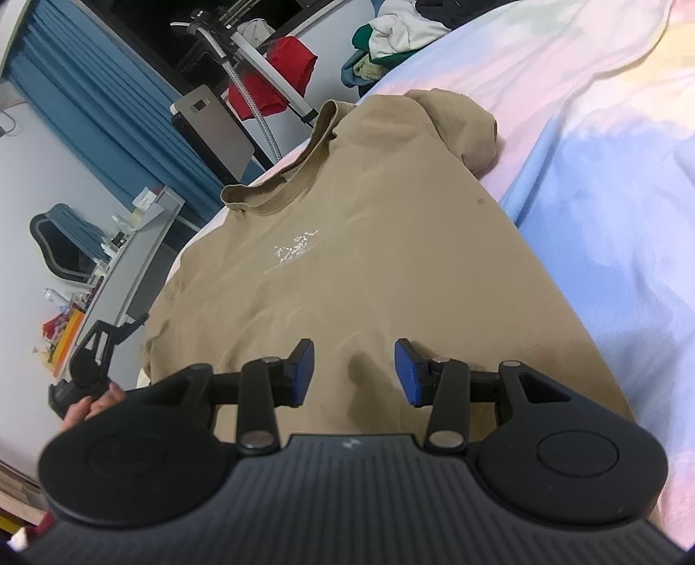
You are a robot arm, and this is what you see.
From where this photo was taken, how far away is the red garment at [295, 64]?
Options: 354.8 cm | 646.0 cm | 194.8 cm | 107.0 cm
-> 107.0 cm
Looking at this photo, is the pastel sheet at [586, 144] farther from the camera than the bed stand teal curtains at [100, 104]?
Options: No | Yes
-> No
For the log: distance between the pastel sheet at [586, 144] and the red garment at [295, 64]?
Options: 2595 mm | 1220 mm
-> 1220 mm
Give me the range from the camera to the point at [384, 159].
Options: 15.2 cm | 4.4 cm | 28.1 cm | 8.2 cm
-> 28.1 cm
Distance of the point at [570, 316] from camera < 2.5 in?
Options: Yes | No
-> No
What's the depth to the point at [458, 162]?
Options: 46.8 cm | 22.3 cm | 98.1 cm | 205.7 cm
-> 22.3 cm
